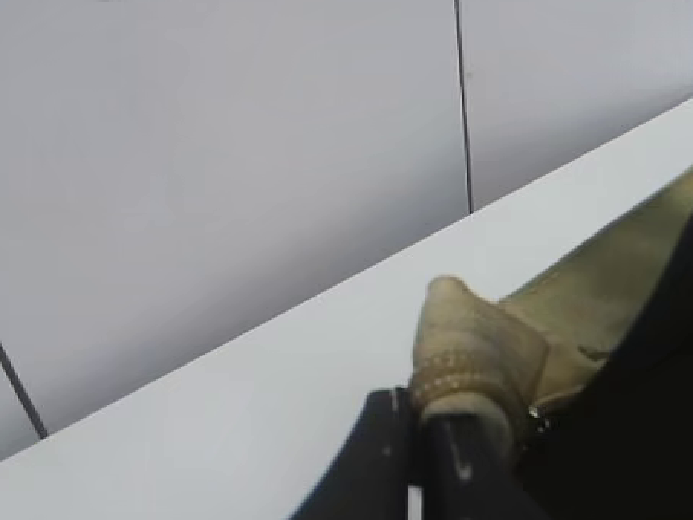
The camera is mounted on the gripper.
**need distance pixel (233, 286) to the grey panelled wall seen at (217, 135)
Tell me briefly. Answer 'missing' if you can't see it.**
The straight-line distance between pixel (233, 286) and the grey panelled wall seen at (217, 135) is 114mm.

